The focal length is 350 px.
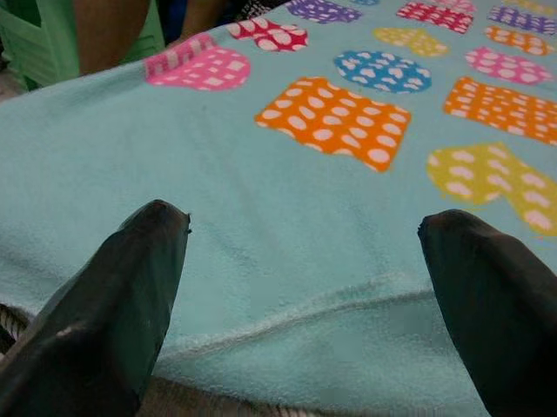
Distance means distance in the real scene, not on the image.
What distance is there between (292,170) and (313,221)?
0.187 ft

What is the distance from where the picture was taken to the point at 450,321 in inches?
3.45

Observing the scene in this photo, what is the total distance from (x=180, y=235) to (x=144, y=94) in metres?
0.294

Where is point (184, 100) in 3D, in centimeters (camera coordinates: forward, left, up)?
(34.7, 9.1, 10.2)

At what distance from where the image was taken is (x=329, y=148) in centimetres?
31.9

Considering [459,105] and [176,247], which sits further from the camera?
[459,105]

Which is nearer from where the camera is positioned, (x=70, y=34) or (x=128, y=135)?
(x=128, y=135)

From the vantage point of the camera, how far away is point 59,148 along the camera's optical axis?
0.876 feet

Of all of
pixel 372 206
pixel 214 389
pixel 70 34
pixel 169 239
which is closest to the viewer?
pixel 169 239

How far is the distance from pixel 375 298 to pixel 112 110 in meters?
0.274

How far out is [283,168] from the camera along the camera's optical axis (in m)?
0.288

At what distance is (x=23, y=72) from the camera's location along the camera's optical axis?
0.977 m

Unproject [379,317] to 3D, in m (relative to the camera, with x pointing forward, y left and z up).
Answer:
(0.168, -0.048, -0.053)

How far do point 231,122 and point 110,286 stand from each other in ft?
0.929

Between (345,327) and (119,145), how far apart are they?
21.9cm

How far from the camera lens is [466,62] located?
0.549 meters

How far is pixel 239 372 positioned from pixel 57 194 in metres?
0.170

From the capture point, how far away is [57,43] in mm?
825

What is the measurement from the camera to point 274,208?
253mm

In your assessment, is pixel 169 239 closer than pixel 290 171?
Yes

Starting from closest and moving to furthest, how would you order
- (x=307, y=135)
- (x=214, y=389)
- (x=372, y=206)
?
(x=214, y=389) < (x=372, y=206) < (x=307, y=135)

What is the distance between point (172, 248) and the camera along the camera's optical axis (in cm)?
8.7

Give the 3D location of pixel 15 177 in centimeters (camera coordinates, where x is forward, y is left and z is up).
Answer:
(24.0, 17.6, 1.9)
